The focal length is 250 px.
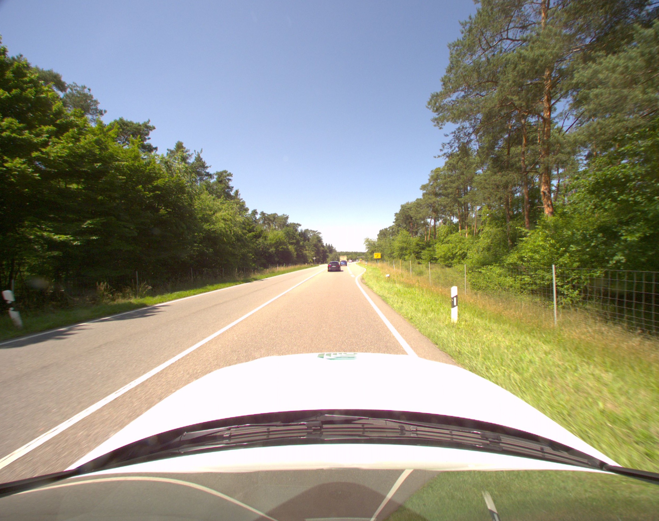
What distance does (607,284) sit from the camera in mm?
9313

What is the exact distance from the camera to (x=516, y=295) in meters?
11.9

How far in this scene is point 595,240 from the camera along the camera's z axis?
712 centimetres

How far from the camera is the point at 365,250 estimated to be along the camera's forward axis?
2821 inches

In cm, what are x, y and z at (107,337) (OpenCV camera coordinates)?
(-478, 162, 519)

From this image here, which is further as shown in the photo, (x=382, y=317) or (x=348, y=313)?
(x=348, y=313)

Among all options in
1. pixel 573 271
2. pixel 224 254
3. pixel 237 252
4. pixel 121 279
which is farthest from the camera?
pixel 237 252

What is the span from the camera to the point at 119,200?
1382 centimetres

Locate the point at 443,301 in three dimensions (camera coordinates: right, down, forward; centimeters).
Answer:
(398, 151, 897)

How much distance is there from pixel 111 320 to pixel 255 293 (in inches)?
224

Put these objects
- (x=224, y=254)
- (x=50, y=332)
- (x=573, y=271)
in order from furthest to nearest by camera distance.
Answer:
1. (x=224, y=254)
2. (x=573, y=271)
3. (x=50, y=332)

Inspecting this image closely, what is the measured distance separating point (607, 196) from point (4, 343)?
48.5 feet

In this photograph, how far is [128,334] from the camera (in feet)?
17.4

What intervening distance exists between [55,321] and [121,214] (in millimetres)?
8339

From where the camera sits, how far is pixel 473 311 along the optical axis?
713cm

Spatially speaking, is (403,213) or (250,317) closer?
(250,317)

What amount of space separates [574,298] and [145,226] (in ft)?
77.2

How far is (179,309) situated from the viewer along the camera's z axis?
8123mm

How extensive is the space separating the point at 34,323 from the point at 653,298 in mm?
23094

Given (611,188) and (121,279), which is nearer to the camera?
(611,188)

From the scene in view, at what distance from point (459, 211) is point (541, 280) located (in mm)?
36230

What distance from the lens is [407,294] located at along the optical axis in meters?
10.3

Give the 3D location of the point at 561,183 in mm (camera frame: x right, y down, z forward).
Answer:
(6949, -2279, 7525)
